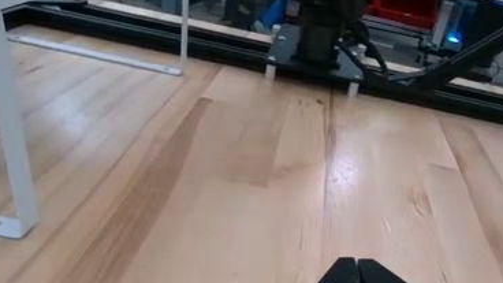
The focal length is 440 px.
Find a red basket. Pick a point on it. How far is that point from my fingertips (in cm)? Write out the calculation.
Where the fingertips would meet: pixel (359, 282), depth: about 11.0 cm
Red basket: pixel (406, 7), depth: about 357.4 cm
Forward = object depth - fingertip depth = 357.4 - 11.0 = 346.4 cm
Right of the fingertips: about 70.7 cm
Down from the fingertips: about -161.9 cm
Total distance = sqrt(forward^2 + right^2 + down^2) = sqrt(346.4^2 + 70.7^2 + (-161.9)^2) = 388.8 cm
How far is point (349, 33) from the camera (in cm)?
58.2
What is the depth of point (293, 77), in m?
0.57
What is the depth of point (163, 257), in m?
0.27
